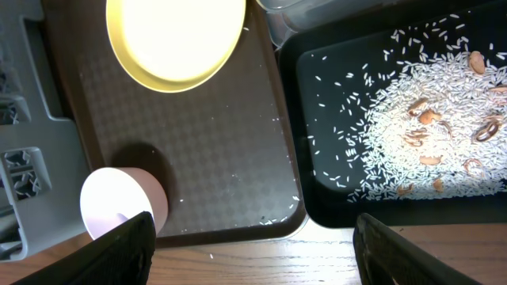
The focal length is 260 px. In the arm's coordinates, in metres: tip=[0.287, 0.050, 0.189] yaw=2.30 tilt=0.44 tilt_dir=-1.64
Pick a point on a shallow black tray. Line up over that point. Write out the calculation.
Shallow black tray: pixel (352, 39)
Spot straight below the gripper: (308, 153)
Error right in the image ≈ 0.040 m
Error up in the image ≈ 0.116 m
Image right, in the arm's axes = (cos(yaw), sin(yaw)) = (cos(2.30), sin(2.30)) = (-0.666, 0.746)
Image up, in the arm's axes = (-sin(yaw), cos(yaw)) = (-0.746, -0.666)
Move = error right · image right + error up · image up = 0.040 · (-0.666, 0.746) + 0.116 · (-0.746, -0.666) = (-0.113, -0.047) m
Target = tip + move = (0.287, 0.050) + (-0.113, -0.047) = (0.174, 0.003) m
Length of the move = √((-0.113)² + (-0.047)²) = 0.122 m
Lined up to begin with (within 0.02 m)? 0.122 ≥ 0.02, so no
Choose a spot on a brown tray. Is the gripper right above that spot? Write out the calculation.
Brown tray: pixel (204, 135)
Spot straight below the gripper: (308, 153)
Error right in the image ≈ -0.126 m
Error up in the image ≈ 0.015 m
Image right, in the arm's axes = (cos(yaw), sin(yaw)) = (cos(2.30), sin(2.30)) = (-0.666, 0.746)
Image up, in the arm's axes = (-sin(yaw), cos(yaw)) = (-0.746, -0.666)
Move = error right · image right + error up · image up = -0.126 · (-0.666, 0.746) + 0.015 · (-0.746, -0.666) = (0.073, -0.104) m
Target = tip + move = (0.287, 0.050) + (0.073, -0.104) = (0.360, -0.054) m
Length of the move = √(0.073² + (-0.104)²) = 0.127 m
Lined up (within 0.02 m)? 0.127 ≥ 0.02, so no
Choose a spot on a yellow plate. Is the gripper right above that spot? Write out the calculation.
Yellow plate: pixel (175, 36)
Spot straight below the gripper: (308, 153)
Error right in the image ≈ -0.161 m
Error up in the image ≈ 0.136 m
Image right, in the arm's axes = (cos(yaw), sin(yaw)) = (cos(2.30), sin(2.30)) = (-0.666, 0.746)
Image up, in the arm's axes = (-sin(yaw), cos(yaw)) = (-0.746, -0.666)
Move = error right · image right + error up · image up = -0.161 · (-0.666, 0.746) + 0.136 · (-0.746, -0.666) = (0.006, -0.211) m
Target = tip + move = (0.287, 0.050) + (0.006, -0.211) = (0.293, -0.161) m
Length of the move = √(0.006² + (-0.211)²) = 0.211 m
Lined up (within 0.02 m)? 0.211 ≥ 0.02, so no
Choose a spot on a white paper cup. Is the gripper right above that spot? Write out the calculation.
White paper cup: pixel (122, 191)
Spot straight below the gripper: (308, 153)
Error right in the image ≈ -0.253 m
Error up in the image ≈ -0.067 m
Image right, in the arm's axes = (cos(yaw), sin(yaw)) = (cos(2.30), sin(2.30)) = (-0.666, 0.746)
Image up, in the arm's axes = (-sin(yaw), cos(yaw)) = (-0.746, -0.666)
Move = error right · image right + error up · image up = -0.253 · (-0.666, 0.746) + (-0.067) · (-0.746, -0.666) = (0.218, -0.144) m
Target = tip + move = (0.287, 0.050) + (0.218, -0.144) = (0.505, -0.094) m
Length of the move = √(0.218² + (-0.144)²) = 0.261 m
Lined up (within 0.02 m)? 0.261 ≥ 0.02, so no
